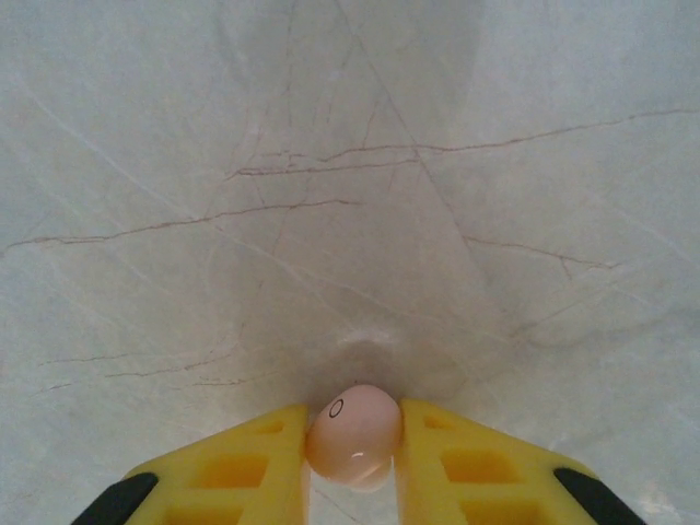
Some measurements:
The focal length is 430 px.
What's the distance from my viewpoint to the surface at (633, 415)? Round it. ~9 cm
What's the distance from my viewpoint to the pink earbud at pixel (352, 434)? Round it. ~8 cm
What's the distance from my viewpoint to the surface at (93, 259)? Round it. ~8 cm
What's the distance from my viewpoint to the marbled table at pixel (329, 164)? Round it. ~7 cm
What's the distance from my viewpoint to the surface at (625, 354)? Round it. ~8 cm
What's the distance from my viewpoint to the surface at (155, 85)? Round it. ~6 cm
